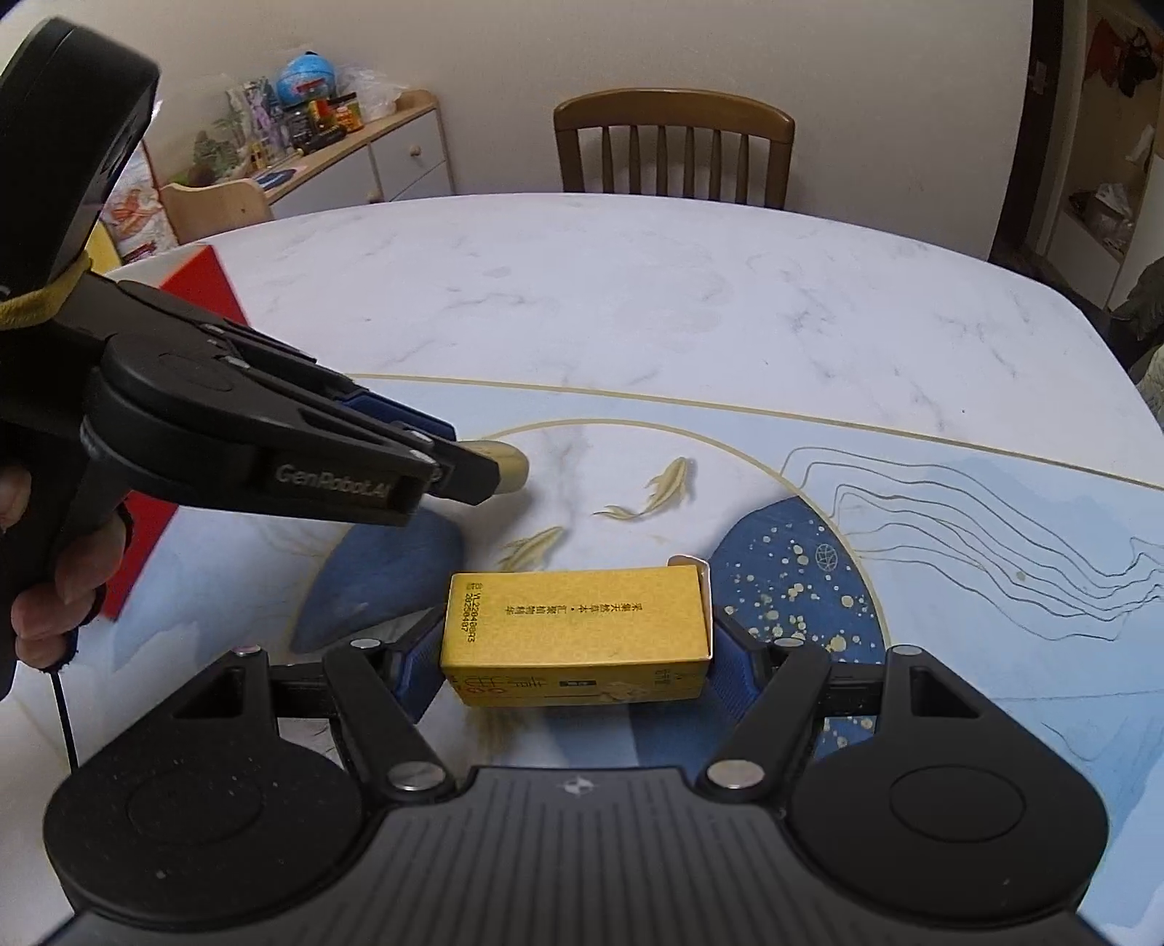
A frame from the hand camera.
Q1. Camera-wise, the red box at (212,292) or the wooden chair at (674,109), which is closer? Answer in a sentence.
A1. The red box sits closer.

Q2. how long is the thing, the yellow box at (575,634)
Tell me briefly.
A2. 63mm or so.

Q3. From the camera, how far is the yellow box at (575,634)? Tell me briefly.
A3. Around 123mm.

